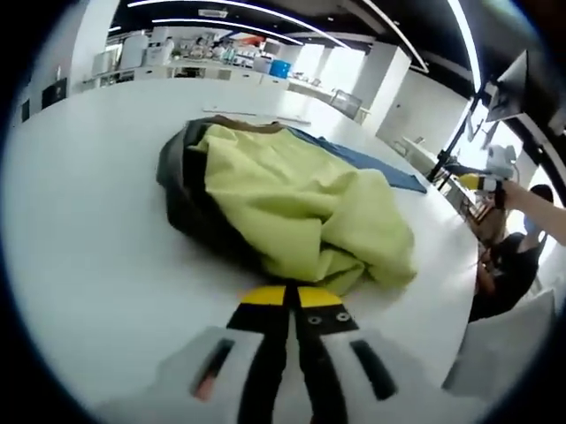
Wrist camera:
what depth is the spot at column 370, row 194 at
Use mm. ~153 mm
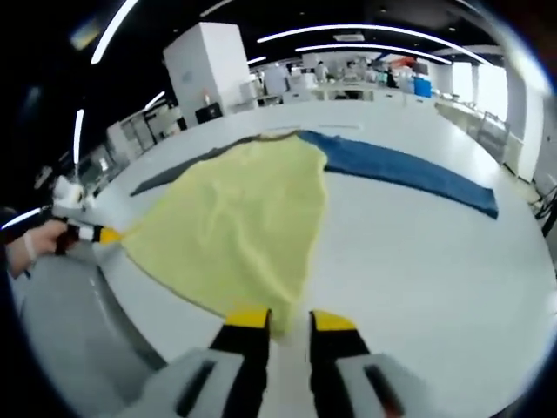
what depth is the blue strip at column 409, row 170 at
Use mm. ~240 mm
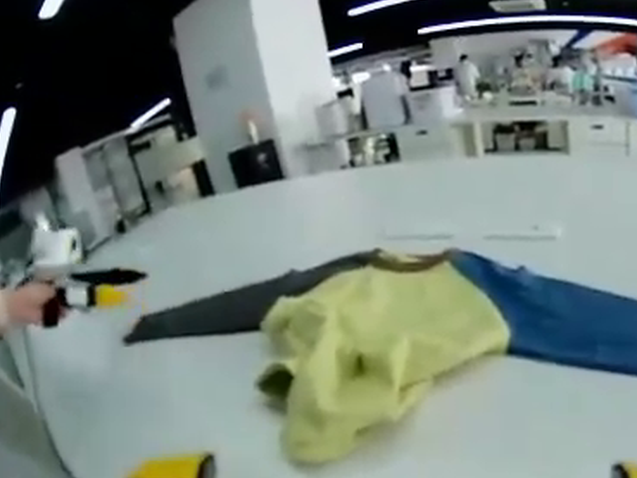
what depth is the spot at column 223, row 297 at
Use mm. ~593 mm
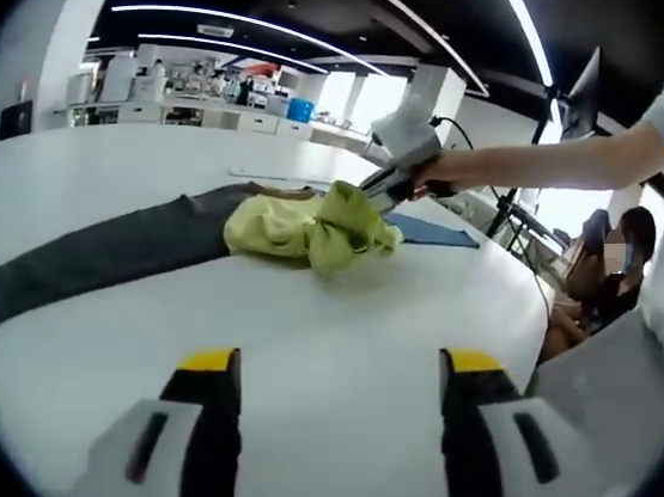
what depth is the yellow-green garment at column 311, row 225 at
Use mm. ~280 mm
